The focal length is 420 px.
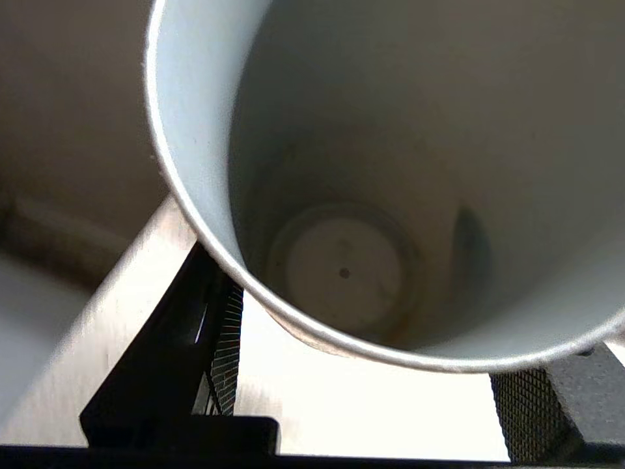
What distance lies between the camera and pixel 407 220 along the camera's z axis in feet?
0.478

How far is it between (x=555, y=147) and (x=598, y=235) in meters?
0.021

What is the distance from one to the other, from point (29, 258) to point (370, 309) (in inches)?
21.16

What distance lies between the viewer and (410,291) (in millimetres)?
147

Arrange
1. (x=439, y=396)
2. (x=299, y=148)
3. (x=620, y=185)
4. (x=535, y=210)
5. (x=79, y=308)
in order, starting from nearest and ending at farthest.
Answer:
(x=620, y=185) < (x=535, y=210) < (x=299, y=148) < (x=439, y=396) < (x=79, y=308)

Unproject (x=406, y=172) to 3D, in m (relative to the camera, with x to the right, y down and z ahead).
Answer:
(0.029, -0.019, 0.130)

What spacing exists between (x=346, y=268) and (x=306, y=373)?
91 millimetres

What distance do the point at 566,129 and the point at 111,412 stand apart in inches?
3.61

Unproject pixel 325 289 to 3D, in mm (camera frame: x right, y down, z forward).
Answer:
(5, 20, 152)

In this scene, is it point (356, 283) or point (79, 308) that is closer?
point (356, 283)

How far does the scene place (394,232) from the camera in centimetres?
15.4

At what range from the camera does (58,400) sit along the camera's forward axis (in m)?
0.214

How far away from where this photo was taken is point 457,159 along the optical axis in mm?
110

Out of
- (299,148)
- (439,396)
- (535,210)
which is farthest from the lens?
(439,396)

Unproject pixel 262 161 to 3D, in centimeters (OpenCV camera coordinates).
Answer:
(-1.4, -2.0, 12.0)

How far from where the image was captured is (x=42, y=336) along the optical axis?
1.604 feet

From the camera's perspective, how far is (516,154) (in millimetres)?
91

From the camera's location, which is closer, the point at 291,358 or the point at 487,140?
the point at 487,140

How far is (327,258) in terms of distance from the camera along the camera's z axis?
156 mm

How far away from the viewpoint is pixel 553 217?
0.081m
